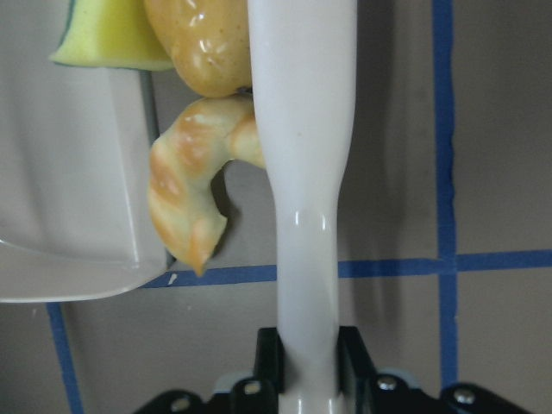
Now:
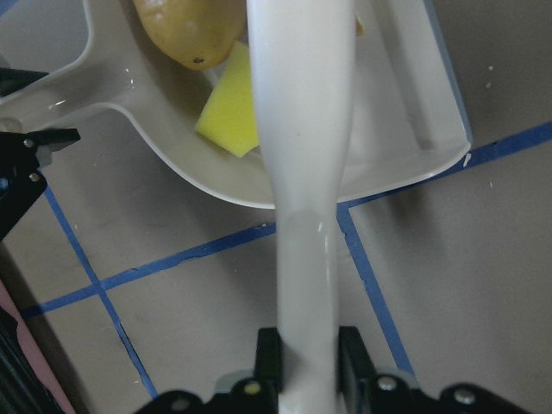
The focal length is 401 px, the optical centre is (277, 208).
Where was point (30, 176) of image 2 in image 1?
moved
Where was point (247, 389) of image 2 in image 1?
on the gripper
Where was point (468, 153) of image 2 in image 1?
[173, 273]
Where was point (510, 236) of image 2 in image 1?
[197, 359]
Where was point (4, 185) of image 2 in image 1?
out of view
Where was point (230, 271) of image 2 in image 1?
out of view
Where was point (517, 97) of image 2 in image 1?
[222, 237]
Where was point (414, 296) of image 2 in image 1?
[105, 393]
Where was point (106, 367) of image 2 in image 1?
out of view
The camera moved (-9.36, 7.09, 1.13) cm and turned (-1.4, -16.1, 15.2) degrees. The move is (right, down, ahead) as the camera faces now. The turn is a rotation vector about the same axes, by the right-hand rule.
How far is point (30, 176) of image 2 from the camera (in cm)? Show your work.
In image 1: it moved, so can't triangulate
Depth by eye ≈ 20.0 cm
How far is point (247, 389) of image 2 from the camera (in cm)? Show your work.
In image 1: it moves with the camera, so can't triangulate
Depth by eye ≈ 11.1 cm
